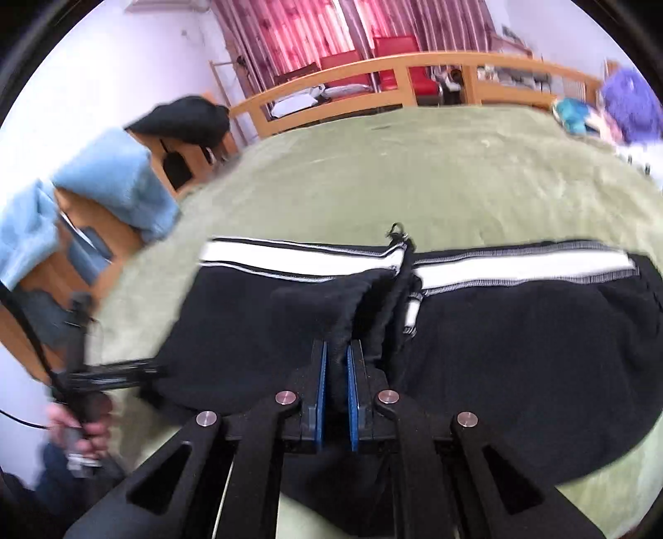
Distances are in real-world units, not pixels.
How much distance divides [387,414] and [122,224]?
94.3cm

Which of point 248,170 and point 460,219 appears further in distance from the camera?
point 248,170

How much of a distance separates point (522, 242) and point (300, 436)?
1.122ft

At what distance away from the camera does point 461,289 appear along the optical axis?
0.720 feet

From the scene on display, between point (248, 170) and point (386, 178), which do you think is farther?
point (248, 170)

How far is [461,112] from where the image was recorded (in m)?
0.684

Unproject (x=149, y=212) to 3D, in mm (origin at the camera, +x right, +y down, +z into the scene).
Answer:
(-604, -229, 648)

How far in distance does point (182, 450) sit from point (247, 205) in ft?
2.050

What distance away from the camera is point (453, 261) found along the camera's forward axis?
0.242 m

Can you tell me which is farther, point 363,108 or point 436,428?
point 363,108

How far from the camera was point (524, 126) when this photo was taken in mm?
545

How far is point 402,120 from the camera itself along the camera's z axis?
28.98 inches

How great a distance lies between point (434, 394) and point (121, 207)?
899 mm

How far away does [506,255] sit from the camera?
0.221 meters

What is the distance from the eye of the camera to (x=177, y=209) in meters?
0.750

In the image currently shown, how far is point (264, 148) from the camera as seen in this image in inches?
37.99

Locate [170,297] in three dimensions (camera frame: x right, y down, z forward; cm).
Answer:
(-31.9, 2.7, 42.1)

